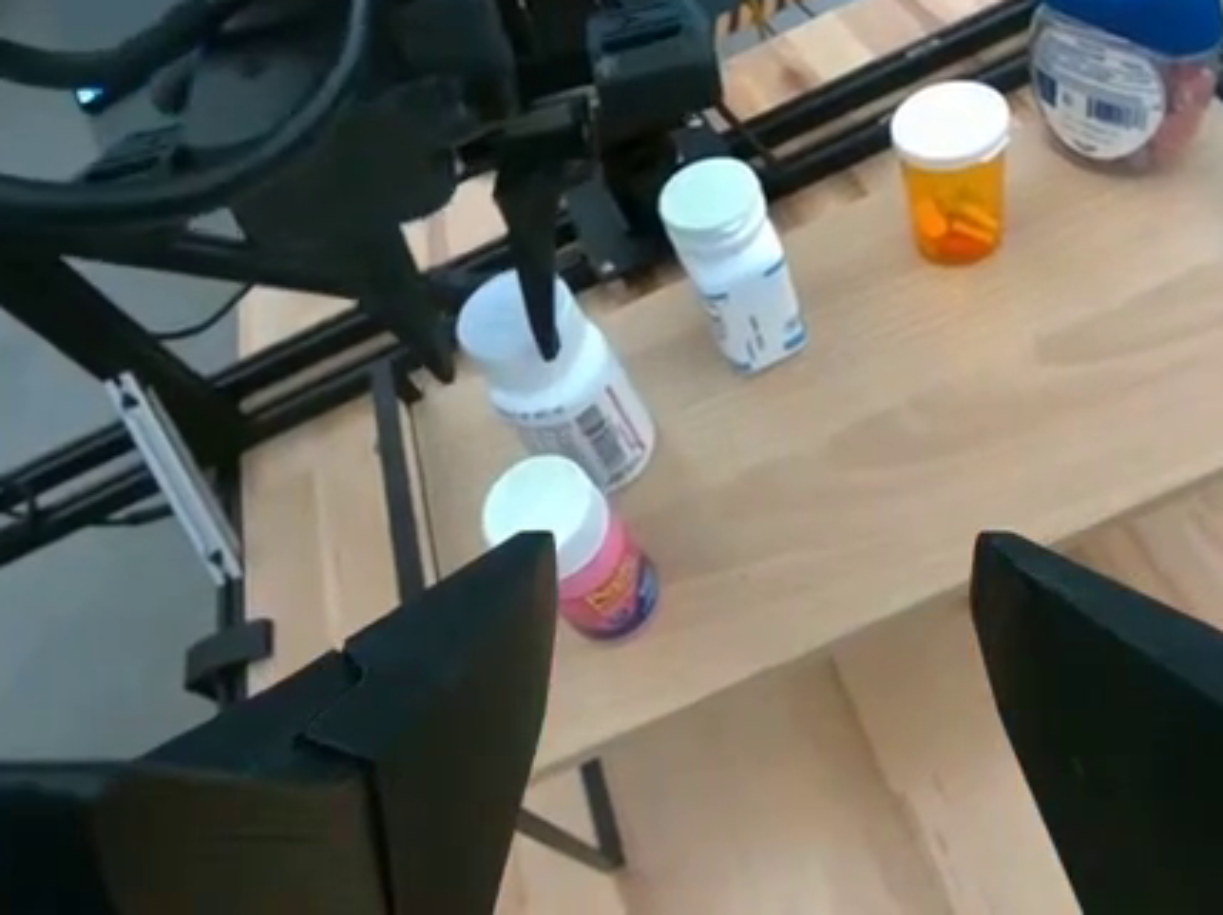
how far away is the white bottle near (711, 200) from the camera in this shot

35.1 cm

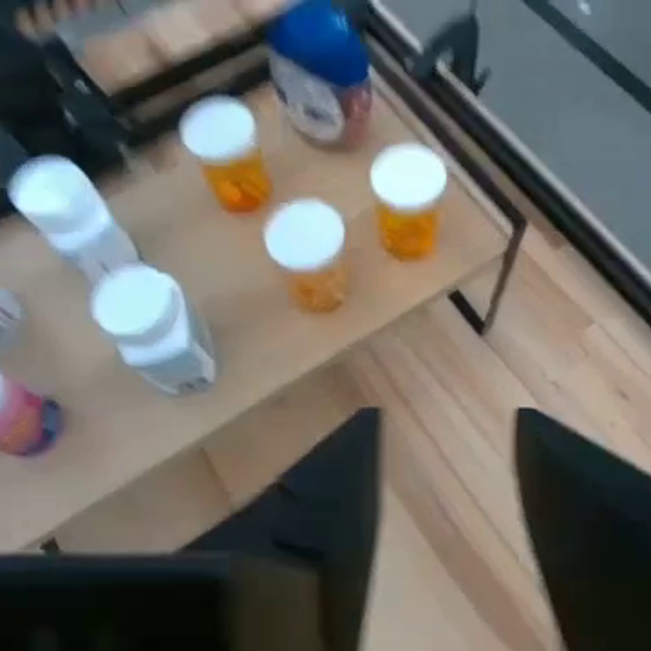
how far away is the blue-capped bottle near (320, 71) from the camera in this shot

36.8 cm

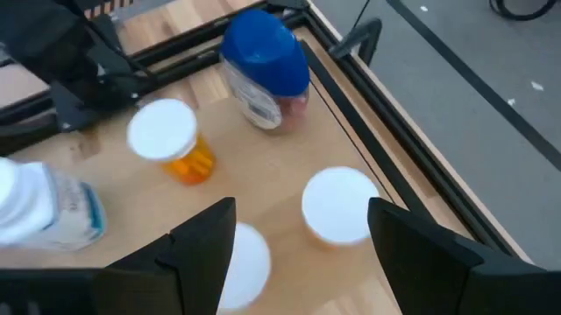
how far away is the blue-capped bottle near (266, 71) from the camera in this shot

18.1 cm

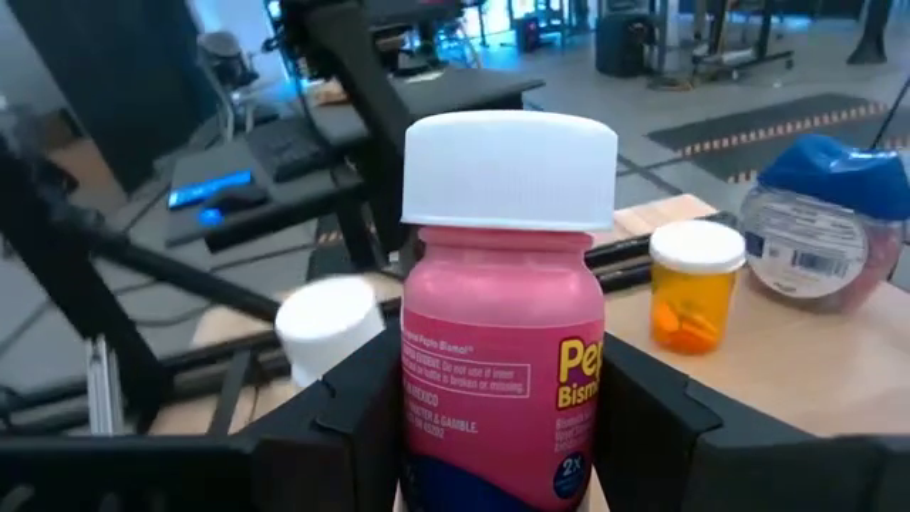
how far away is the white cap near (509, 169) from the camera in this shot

7.3 cm

